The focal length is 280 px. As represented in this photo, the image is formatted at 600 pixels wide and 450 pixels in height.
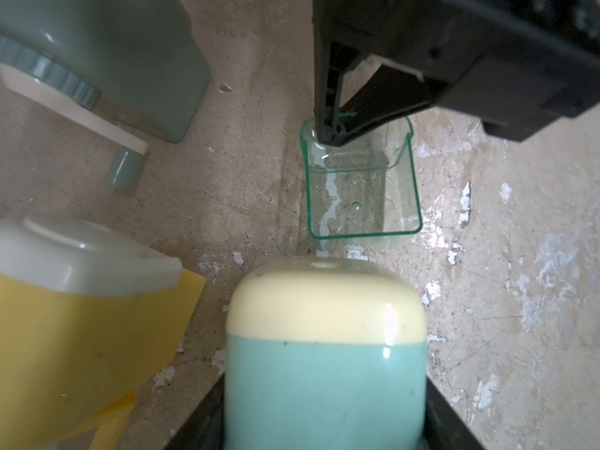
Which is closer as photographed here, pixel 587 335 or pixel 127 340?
pixel 127 340

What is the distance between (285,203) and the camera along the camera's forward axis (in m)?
0.169

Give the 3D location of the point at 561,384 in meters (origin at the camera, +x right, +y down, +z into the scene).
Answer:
(0.146, 0.083, 0.141)

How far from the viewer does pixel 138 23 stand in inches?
4.80

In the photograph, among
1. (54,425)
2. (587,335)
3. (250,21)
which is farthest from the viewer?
(250,21)

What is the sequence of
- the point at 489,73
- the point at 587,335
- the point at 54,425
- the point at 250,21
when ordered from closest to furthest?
the point at 489,73 < the point at 54,425 < the point at 587,335 < the point at 250,21

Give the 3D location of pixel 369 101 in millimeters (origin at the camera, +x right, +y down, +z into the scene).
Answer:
(34, -56, 132)

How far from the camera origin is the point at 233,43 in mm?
184

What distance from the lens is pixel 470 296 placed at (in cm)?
15.1

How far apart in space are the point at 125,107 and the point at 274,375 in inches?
5.12

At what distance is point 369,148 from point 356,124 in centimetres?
3.4

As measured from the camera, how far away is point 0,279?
8.5cm

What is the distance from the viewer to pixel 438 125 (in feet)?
0.535

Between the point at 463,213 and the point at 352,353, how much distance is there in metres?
0.128

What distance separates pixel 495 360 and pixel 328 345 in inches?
5.40

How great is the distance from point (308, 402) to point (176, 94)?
0.154 meters

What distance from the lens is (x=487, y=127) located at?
7.9cm

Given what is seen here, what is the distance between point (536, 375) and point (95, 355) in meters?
0.208

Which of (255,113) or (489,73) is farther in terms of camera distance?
(255,113)

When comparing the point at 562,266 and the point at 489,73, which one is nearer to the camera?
the point at 489,73

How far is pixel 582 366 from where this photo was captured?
0.461 feet

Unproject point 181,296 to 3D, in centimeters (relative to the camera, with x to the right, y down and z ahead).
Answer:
(-5.7, 3.3, 14.3)

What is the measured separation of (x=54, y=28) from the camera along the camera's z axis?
0.104 m
